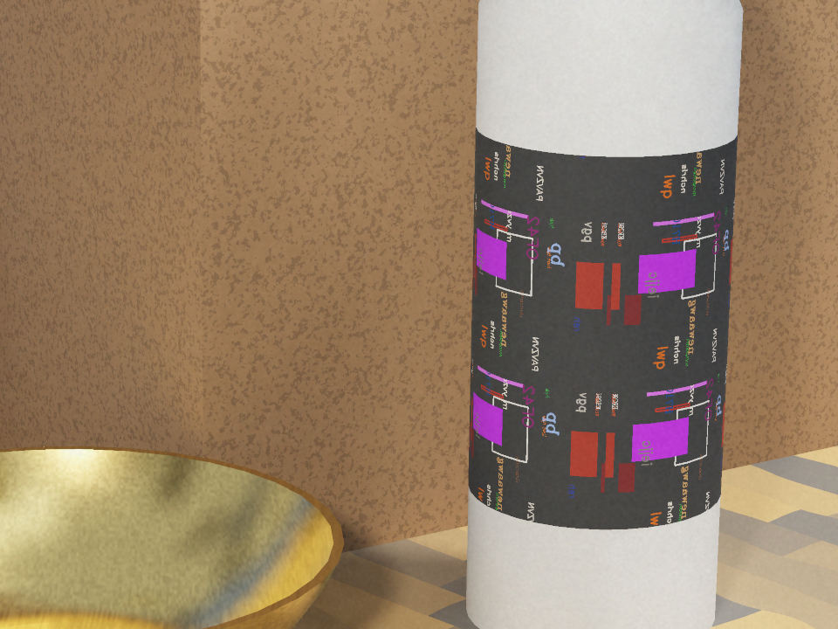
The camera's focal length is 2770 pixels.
What distance is the surface at column 807, row 389 from the camera at?
(1) 99.1 centimetres
(2) 336.5 centimetres
(3) 223.9 centimetres
(4) 148.9 centimetres
Answer:
1
Would you say the surface at column 56, row 605 lies more than 57 centimetres from where the camera is?
(1) No
(2) Yes
Answer:
2
Range to the surface at column 79, row 543?
(1) 84.5 centimetres
(2) 143.9 centimetres
Answer:
1
What's the distance from my viewpoint to the surface at column 726, row 450?
(1) 97.6 centimetres
(2) 65.9 centimetres
(3) 144.5 centimetres
Answer:
1
Depth estimate for the surface at column 586, row 405, please.
(1) 289.4 centimetres
(2) 553.4 centimetres
(3) 79.2 centimetres
(4) 151.4 centimetres
Answer:
3
